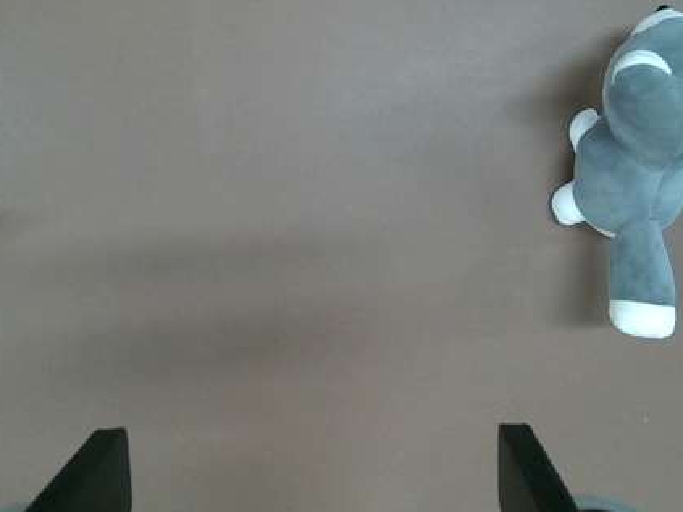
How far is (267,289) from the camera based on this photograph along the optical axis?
628 millimetres

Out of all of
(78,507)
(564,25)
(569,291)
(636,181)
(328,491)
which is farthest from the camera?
(328,491)

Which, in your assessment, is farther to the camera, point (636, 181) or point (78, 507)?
point (636, 181)

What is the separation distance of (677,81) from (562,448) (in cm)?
39.1

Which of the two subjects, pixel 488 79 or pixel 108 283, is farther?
pixel 108 283

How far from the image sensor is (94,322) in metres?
0.636

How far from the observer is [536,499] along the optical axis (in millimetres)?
119

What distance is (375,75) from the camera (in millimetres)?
588

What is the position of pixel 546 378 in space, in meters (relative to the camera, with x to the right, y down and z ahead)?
(0.210, 0.125, 0.644)

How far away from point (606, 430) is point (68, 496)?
0.637 meters

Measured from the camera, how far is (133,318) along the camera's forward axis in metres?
0.635

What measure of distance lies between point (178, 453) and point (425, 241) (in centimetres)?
33.4

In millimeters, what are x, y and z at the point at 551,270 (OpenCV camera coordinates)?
(210, 14, 622)

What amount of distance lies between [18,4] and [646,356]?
0.708m

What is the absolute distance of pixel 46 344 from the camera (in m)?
0.641

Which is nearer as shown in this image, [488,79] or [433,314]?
[488,79]

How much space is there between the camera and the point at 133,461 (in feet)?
2.178

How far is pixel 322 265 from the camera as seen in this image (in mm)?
623

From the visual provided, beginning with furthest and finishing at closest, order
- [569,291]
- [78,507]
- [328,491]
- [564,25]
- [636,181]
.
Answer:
[328,491]
[569,291]
[564,25]
[636,181]
[78,507]

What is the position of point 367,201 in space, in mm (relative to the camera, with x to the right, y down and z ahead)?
(26, -54, 611)

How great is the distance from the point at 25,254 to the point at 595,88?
582mm

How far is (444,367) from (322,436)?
0.145m

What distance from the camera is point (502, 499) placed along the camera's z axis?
15.0 centimetres
